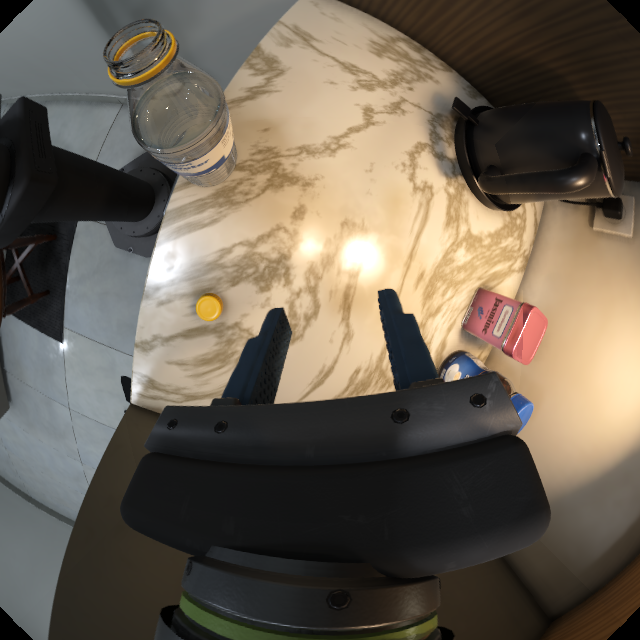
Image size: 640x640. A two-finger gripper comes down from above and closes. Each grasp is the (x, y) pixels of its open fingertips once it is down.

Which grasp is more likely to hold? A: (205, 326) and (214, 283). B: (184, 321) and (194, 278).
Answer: A

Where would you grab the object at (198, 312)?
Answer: [[191, 294], [228, 317]]

